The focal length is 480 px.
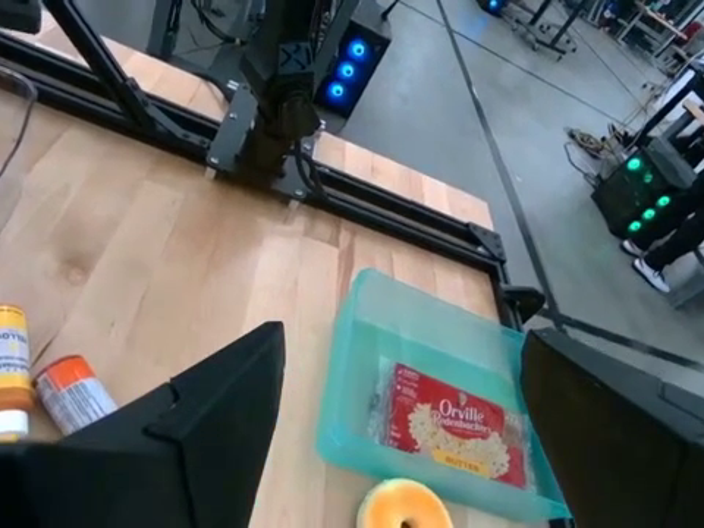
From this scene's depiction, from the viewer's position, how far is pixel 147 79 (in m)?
0.641

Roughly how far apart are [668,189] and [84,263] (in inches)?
130.77

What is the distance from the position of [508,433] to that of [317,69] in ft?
1.438

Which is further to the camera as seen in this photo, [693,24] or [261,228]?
[693,24]

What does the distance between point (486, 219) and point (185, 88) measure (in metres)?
0.510

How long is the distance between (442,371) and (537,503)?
0.536 ft

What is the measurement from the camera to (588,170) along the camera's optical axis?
3814mm

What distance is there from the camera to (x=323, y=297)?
532 mm

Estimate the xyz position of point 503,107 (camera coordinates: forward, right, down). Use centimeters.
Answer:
(386.7, 124.7, -128.2)

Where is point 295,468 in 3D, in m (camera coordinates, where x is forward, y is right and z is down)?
(0.395, -0.046, 0.169)

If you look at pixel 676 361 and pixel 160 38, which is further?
pixel 676 361

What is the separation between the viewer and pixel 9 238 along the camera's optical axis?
0.416 meters

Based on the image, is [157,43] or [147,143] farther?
[157,43]

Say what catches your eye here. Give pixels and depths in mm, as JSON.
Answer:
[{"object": "teal bin", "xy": [401, 323], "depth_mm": 535}]

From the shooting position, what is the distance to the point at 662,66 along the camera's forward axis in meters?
5.432

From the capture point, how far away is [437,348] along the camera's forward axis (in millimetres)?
553

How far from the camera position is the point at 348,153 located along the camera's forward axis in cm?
74.9

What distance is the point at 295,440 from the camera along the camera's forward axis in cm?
41.1
